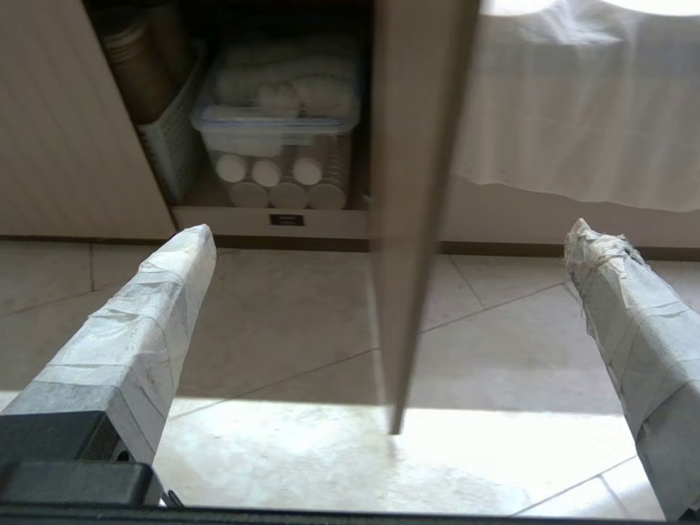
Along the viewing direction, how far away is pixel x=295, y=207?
99.5 cm.
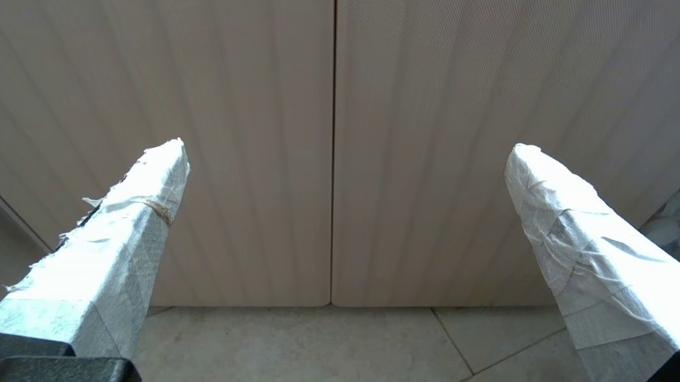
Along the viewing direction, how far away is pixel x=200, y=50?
35.6 cm.
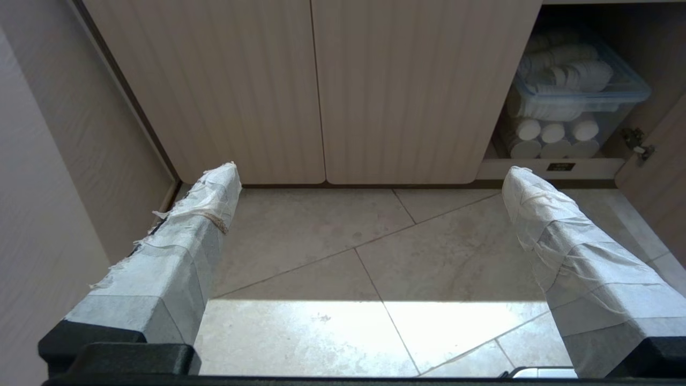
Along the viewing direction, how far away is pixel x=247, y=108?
82.0 cm.
